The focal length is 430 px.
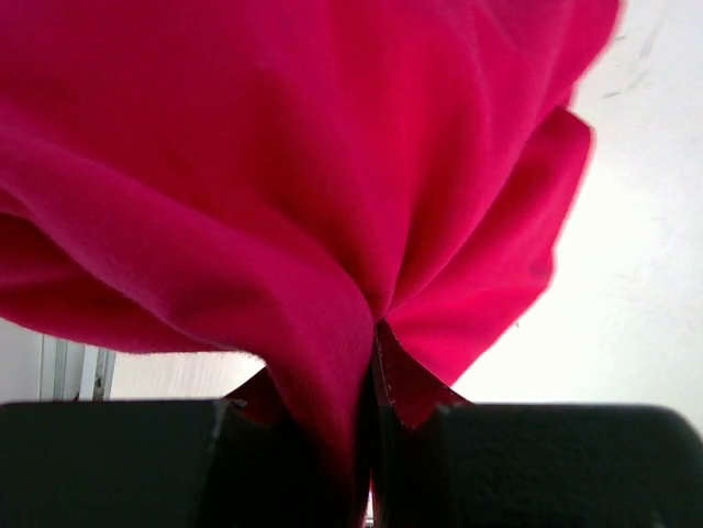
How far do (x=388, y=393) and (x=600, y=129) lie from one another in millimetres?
272

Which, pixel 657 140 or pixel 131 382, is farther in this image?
pixel 131 382

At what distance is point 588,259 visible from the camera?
326mm

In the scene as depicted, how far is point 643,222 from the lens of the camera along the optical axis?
313 millimetres

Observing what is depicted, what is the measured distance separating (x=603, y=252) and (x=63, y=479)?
0.363 metres

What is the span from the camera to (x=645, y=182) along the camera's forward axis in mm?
296

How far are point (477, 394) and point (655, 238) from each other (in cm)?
19.3

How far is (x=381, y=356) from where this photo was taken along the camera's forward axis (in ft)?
0.332

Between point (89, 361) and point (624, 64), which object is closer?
point (624, 64)

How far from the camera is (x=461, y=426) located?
3.3 cm

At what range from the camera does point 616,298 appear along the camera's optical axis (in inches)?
13.73

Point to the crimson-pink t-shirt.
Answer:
(275,165)

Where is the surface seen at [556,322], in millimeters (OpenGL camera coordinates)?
(172, -46, -357)

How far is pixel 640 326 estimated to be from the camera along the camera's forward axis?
1.198 feet

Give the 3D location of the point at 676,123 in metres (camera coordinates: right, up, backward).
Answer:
(0.211, 0.092, -0.276)

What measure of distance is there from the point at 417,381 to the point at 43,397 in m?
0.397

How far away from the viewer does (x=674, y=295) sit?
1.150ft

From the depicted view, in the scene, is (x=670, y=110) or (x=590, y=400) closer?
(x=670, y=110)
